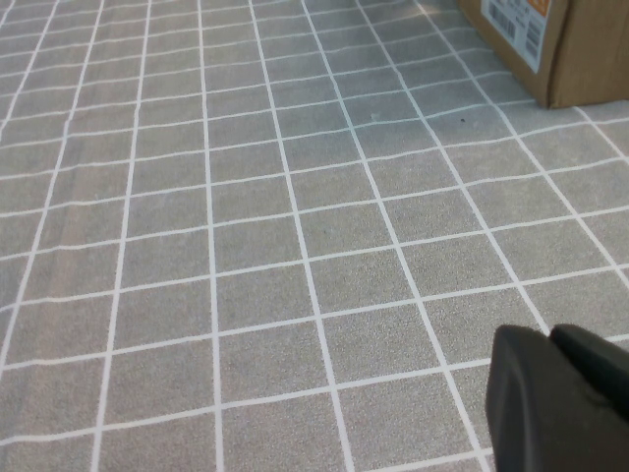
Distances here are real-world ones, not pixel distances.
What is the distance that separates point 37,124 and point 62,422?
10.14 inches

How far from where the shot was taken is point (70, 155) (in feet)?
1.287

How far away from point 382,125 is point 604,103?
0.143 metres

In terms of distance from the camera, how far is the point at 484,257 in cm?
29.7

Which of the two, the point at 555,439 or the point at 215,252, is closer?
the point at 555,439

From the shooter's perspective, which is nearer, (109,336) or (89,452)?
(89,452)

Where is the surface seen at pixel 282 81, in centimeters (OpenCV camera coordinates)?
(-2.1, -12.6, 44.7)

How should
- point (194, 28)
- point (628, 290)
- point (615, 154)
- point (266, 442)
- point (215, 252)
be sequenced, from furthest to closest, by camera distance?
point (194, 28) > point (615, 154) > point (215, 252) > point (628, 290) > point (266, 442)

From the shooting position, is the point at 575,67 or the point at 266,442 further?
the point at 575,67

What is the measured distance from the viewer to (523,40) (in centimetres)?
39.4

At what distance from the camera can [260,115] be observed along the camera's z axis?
41.2cm

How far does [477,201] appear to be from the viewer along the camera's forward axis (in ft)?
1.079

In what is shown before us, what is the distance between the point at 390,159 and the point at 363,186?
0.030m

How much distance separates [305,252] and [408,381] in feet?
0.303

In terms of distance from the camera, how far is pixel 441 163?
14.02 inches

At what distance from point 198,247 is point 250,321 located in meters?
0.062

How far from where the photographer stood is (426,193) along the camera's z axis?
337mm

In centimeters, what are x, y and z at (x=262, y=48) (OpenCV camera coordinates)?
(-4.0, -16.4, 49.0)

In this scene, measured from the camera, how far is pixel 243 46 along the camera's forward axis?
49.6cm

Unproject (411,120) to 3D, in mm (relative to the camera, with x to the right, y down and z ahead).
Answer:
(66, -85, 394)

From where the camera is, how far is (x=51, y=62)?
49.9 centimetres

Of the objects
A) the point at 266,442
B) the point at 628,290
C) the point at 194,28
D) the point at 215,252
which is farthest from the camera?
the point at 194,28

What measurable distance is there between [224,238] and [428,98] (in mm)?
184
